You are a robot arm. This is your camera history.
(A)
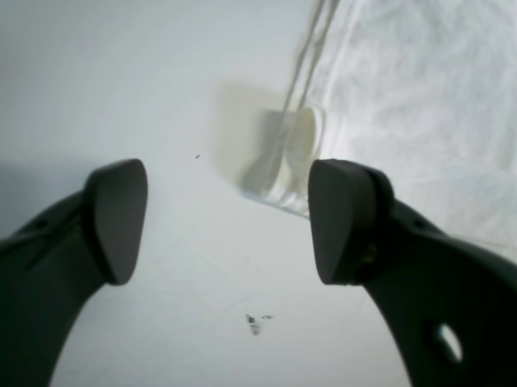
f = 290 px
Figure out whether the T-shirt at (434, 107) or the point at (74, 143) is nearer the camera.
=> the point at (74, 143)
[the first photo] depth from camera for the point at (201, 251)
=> 20.5 cm
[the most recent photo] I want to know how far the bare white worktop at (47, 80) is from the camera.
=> 20.7 cm
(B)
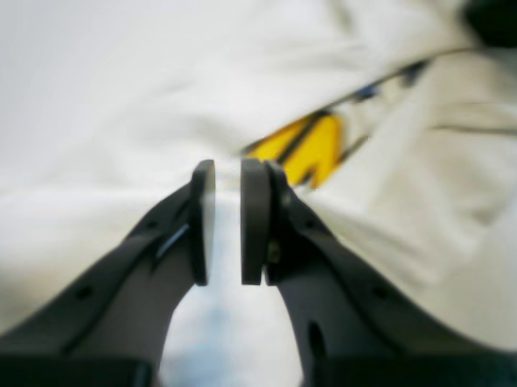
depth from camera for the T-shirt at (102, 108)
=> 16.1 cm
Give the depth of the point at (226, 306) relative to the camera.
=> 15.8 cm
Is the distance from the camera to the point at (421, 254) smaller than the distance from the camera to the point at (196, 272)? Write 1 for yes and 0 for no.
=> 0
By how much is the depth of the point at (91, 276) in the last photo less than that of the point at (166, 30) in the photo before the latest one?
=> 16.6 cm
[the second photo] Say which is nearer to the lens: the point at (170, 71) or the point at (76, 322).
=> the point at (76, 322)
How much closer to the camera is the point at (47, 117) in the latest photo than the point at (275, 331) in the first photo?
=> 4.8 cm
